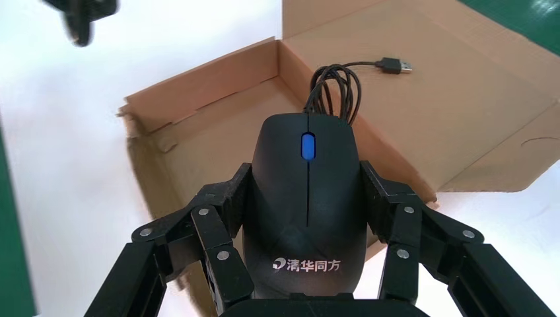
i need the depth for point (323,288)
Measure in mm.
122 mm
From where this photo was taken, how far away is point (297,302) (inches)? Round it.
3 in
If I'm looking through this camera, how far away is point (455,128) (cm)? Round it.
25 cm
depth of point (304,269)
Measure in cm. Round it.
12 cm
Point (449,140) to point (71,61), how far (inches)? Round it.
18 in
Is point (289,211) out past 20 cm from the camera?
No
